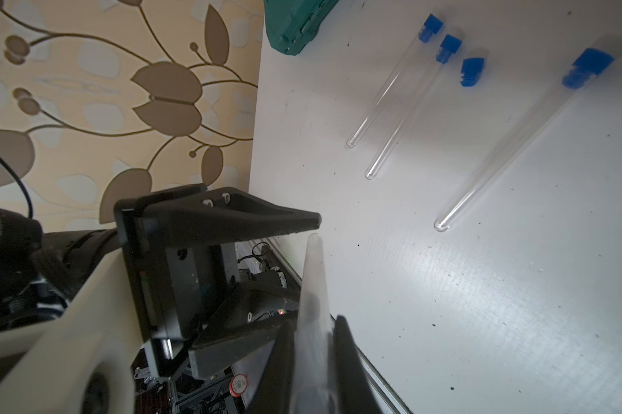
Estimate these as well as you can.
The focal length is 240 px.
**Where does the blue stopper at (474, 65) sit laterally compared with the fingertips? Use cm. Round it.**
right 14 centimetres

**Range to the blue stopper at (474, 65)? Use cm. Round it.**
approximately 21 centimetres

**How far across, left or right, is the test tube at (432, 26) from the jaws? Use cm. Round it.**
right 12 centimetres

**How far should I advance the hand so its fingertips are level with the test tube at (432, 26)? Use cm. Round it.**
approximately 22 centimetres

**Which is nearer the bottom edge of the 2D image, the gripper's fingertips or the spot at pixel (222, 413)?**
the spot at pixel (222, 413)

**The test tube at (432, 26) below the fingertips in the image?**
no

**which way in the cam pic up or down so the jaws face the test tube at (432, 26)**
up

